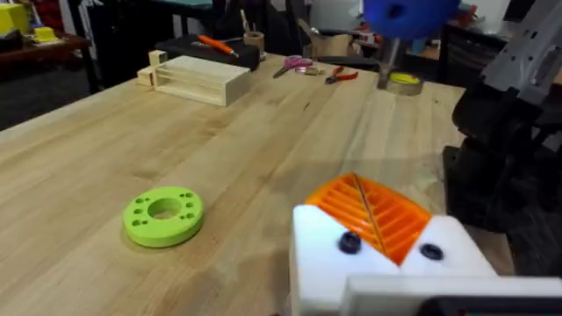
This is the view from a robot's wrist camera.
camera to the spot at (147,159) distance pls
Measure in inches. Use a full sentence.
The spot at (147,159) has a depth from the camera of 19.4 inches.
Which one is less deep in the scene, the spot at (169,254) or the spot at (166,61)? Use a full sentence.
Of the spot at (169,254) and the spot at (166,61), the shallower in depth is the spot at (169,254).
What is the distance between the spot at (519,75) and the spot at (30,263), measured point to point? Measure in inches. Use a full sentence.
The direct distance between the spot at (519,75) and the spot at (30,263) works out to 22.3 inches.
